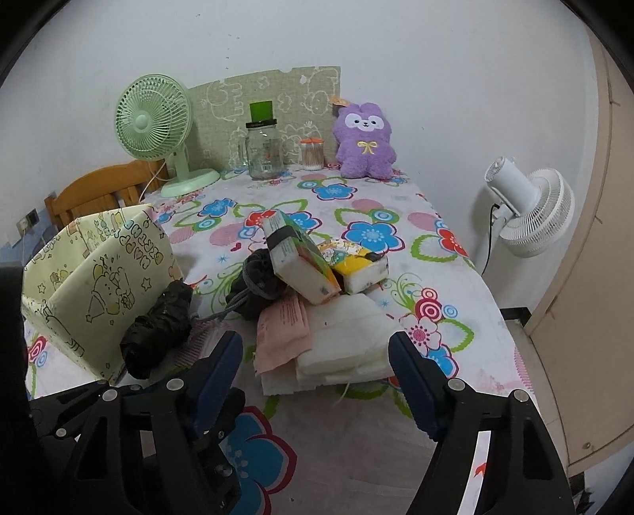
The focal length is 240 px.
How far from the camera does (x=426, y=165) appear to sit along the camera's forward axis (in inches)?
23.97

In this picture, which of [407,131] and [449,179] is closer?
[407,131]

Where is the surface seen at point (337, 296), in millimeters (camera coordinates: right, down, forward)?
(18, 20, 195)

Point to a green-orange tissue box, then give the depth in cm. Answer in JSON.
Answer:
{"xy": [297, 254], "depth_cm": 16.1}

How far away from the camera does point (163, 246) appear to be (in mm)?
215

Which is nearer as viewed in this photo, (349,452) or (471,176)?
(349,452)

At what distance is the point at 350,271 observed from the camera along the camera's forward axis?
0.653ft

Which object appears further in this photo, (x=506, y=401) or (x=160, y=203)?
(x=160, y=203)

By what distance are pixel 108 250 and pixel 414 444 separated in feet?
0.87

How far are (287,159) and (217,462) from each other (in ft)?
2.27

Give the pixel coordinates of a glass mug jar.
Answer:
(264,153)

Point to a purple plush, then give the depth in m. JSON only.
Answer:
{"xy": [365, 139], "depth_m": 0.473}

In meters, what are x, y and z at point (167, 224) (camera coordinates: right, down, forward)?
(-0.273, -0.087, 0.386)

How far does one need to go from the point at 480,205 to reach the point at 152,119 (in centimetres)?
94.9

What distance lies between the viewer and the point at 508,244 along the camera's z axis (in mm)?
509

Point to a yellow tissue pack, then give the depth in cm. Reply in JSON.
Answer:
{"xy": [357, 266], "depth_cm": 20.3}

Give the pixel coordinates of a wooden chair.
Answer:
[99, 190]

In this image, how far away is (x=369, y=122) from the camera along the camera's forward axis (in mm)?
478

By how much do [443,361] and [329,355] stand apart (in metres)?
0.10

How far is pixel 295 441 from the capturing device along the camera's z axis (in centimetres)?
12.6

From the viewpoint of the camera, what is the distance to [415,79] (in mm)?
456

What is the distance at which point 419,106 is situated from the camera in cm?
50.4

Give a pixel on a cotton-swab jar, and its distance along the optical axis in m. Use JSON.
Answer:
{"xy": [312, 155], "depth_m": 0.550}
